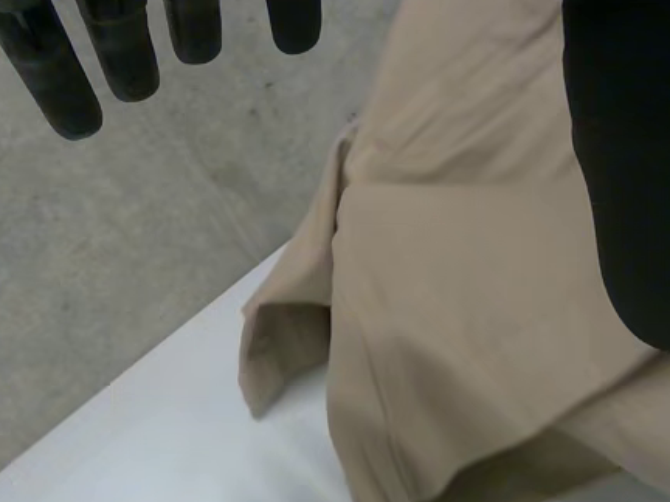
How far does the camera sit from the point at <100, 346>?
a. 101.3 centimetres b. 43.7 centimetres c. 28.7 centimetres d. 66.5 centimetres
d
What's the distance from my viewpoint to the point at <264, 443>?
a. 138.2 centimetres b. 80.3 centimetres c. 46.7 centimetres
c
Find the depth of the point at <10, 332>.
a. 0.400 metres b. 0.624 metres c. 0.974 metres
b
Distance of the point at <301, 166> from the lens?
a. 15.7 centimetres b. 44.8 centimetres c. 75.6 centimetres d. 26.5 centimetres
c
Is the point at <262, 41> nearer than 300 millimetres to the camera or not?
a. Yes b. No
b
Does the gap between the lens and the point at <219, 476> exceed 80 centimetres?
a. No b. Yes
a
